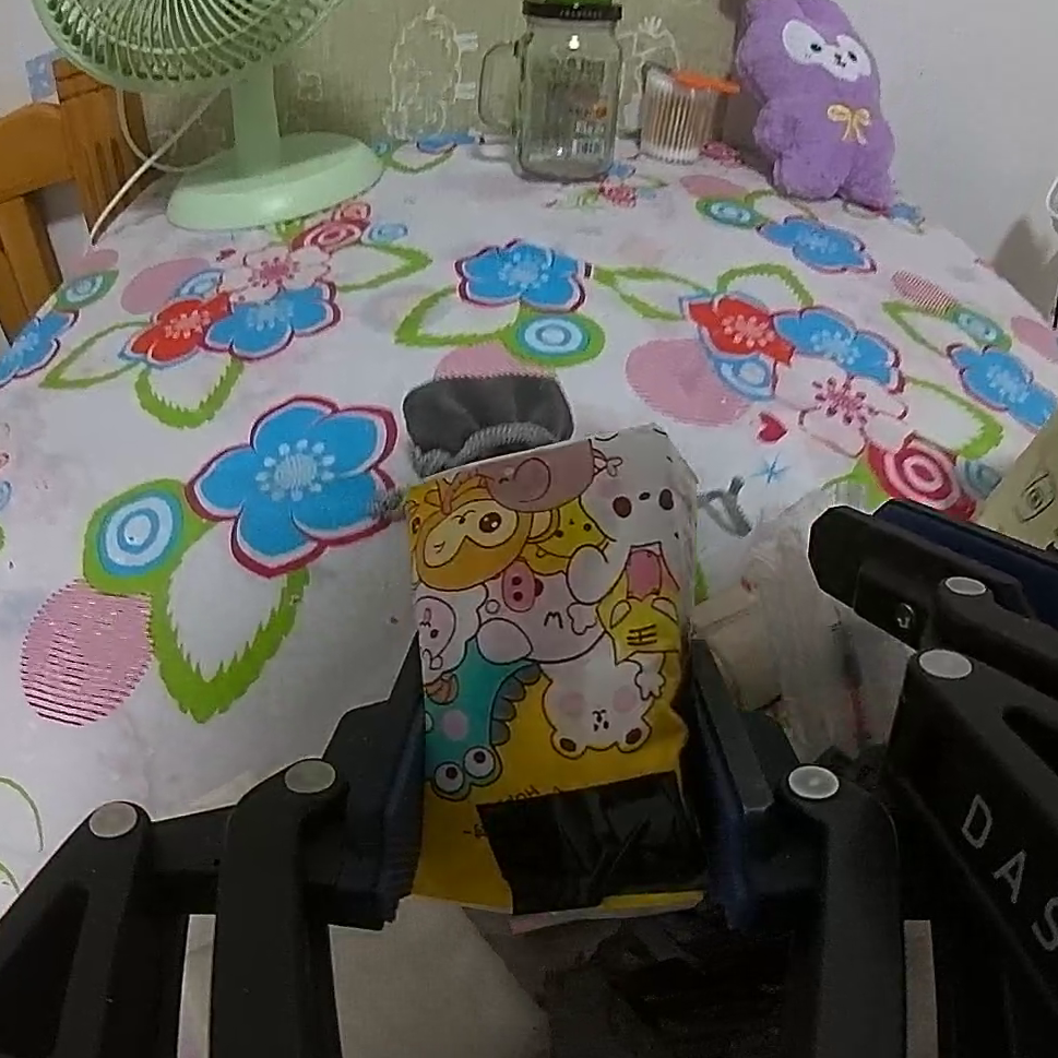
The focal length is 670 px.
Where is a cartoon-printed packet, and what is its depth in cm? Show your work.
Location: (550, 565)
Edge pixels: (423, 674), (684, 668)
Apparent size = √((684 − 423)² + (674 − 668)²) = 261 px
True size ≈ 3.8 cm
Depth = focal length × true size / apparent size = 670 × 3.8 / 261 = 9.8 cm
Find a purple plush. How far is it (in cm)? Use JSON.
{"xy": [823, 131], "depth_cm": 46.1}
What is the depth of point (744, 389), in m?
0.295
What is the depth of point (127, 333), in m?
0.311
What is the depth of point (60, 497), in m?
0.225
